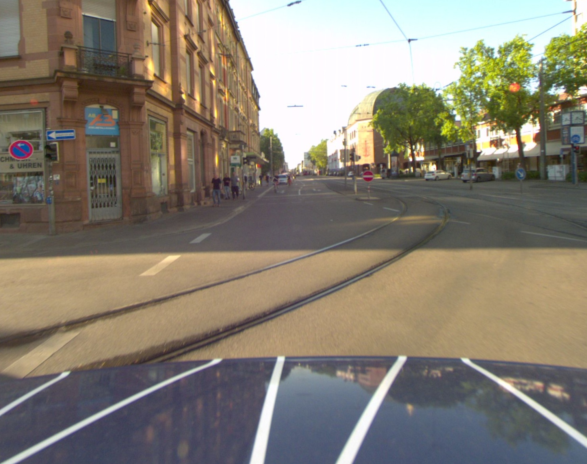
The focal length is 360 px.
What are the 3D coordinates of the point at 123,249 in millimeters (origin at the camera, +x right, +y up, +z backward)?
(-4450, -435, -9323)

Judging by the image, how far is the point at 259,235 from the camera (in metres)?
10.2

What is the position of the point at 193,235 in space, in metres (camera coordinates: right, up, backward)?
(-3.05, -0.07, -10.78)

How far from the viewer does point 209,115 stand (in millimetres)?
20892

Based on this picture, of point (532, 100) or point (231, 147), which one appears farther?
point (532, 100)

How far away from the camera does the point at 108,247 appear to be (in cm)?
978

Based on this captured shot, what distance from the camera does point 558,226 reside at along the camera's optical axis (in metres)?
10.4

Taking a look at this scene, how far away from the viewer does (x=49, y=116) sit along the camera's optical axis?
414 inches

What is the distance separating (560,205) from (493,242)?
924 cm

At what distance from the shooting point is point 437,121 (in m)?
55.0

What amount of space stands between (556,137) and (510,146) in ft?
27.2

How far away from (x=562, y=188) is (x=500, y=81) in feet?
55.6

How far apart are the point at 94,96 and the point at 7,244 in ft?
17.1

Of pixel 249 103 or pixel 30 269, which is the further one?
pixel 249 103

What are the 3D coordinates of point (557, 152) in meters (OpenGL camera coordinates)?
(27.03, 8.29, -37.11)

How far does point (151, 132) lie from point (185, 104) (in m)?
2.62

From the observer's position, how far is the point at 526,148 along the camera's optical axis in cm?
4293

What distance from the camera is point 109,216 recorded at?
12.1m

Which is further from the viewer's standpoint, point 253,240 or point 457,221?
point 457,221

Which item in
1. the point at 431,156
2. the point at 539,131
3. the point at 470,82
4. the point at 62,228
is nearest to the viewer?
the point at 62,228

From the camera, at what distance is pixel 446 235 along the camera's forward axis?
31.1 feet

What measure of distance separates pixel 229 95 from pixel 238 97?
6.58 meters

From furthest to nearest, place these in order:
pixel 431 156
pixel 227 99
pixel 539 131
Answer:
pixel 431 156 → pixel 539 131 → pixel 227 99
